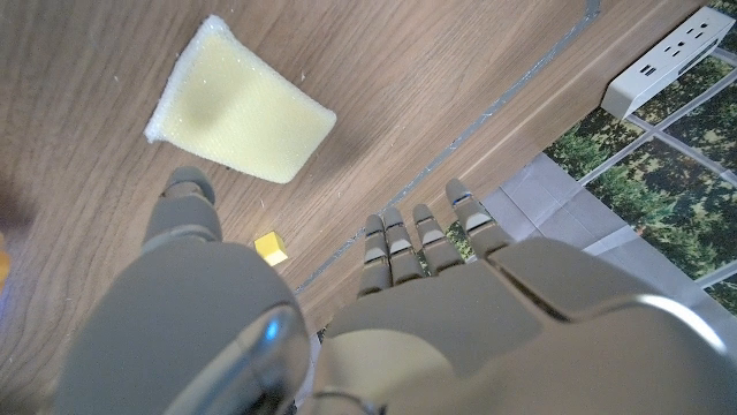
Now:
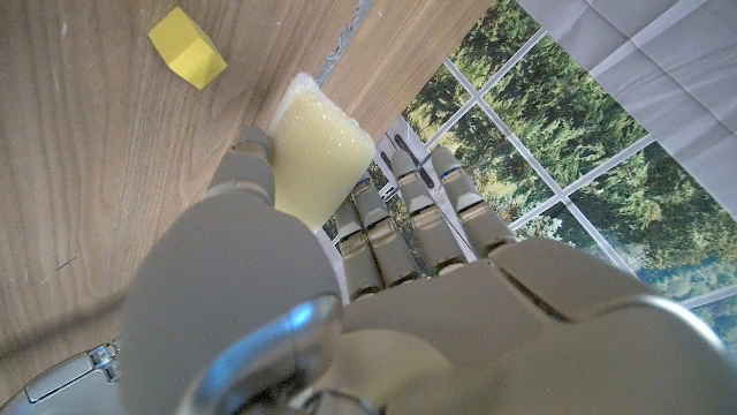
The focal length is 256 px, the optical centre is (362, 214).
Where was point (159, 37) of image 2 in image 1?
[258, 245]
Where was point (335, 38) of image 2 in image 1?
[353, 233]
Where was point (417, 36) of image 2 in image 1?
[412, 227]
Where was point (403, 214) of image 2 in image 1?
hidden
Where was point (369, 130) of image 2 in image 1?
hidden
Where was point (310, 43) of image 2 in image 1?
[337, 236]
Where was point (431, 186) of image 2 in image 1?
hidden
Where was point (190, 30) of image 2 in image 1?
[275, 245]
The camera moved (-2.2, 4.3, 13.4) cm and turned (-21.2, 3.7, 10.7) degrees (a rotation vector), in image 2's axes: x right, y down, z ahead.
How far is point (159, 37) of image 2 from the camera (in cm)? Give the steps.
Match in image 1: (258, 245)
Lens distortion: small, but non-square pixels can throw off triangulation
Depth ~ 15.1 cm
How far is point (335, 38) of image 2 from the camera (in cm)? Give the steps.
Match in image 1: (353, 233)
Lens distortion: small, but non-square pixels can throw off triangulation
Depth ~ 24.9 cm
